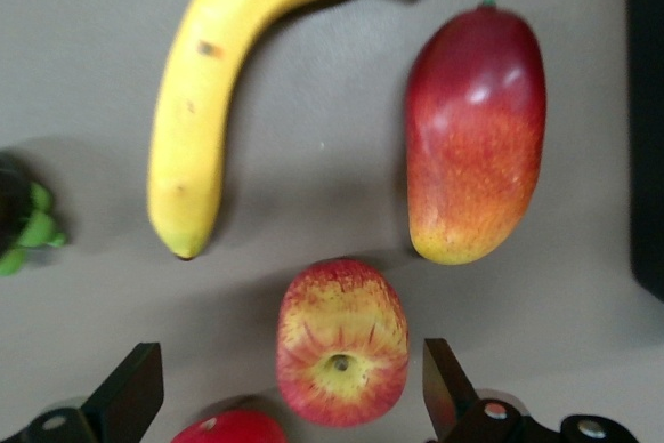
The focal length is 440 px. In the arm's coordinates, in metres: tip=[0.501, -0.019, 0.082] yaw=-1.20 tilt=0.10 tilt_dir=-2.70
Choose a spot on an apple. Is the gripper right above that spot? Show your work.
Apple: at (341, 343)
Where the gripper would land: (300, 301)
Gap right in the picture ≈ 0.018 m
Gap up in the picture ≈ -0.014 m
Picture right, in the arm's axes = (cos(yaw), sin(yaw)) = (cos(-1.20), sin(-1.20)) = (0.362, -0.932)
Picture up, in the arm's axes = (-sin(yaw), cos(yaw)) = (0.932, 0.362)
Move = gap right × picture right + gap up × picture up = 0.018 × (0.362, -0.932) + (-0.014) × (0.932, 0.362) = (-0.007, -0.022) m
Goal = tip + move = (0.501, -0.019) + (-0.007, -0.022) = (0.494, -0.041) m
Length of the move = √((-0.007)² + (-0.022)²) = 0.023 m
Lined up (within 0.02 m)? 0.023 ≥ 0.02, so no
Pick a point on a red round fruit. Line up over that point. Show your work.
Red round fruit: at (229, 434)
Where the gripper would land: (300, 301)
Gap right in the picture ≈ -0.039 m
Gap up in the picture ≈ -0.079 m
Picture right, in the arm's axes = (cos(yaw), sin(yaw)) = (cos(-1.20), sin(-1.20)) = (0.362, -0.932)
Picture up, in the arm's axes = (-sin(yaw), cos(yaw)) = (0.932, 0.362)
Move = gap right × picture right + gap up × picture up = -0.039 × (0.362, -0.932) + (-0.079) × (0.932, 0.362) = (-0.088, 0.008) m
Goal = tip + move = (0.501, -0.019) + (-0.088, 0.008) = (0.413, -0.011) m
Length of the move = √((-0.088)² + 0.008²) = 0.088 m
Lined up before moving (within 0.02 m)? 0.088 ≥ 0.02, so no
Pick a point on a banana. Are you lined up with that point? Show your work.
Banana: at (221, 75)
Where the gripper would land: (300, 301)
Gap right in the picture ≈ -0.033 m
Gap up in the picture ≈ 0.102 m
Picture right, in the arm's axes = (cos(yaw), sin(yaw)) = (cos(-1.20), sin(-1.20)) = (0.362, -0.932)
Picture up, in the arm's axes = (-sin(yaw), cos(yaw)) = (0.932, 0.362)
Move = gap right × picture right + gap up × picture up = -0.033 × (0.362, -0.932) + 0.102 × (0.932, 0.362) = (0.083, 0.068) m
Goal = tip + move = (0.501, -0.019) + (0.083, 0.068) = (0.584, 0.049) m
Length of the move = √(0.083² + 0.068²) = 0.107 m
Lined up (within 0.02 m)? 0.107 ≥ 0.02, so no
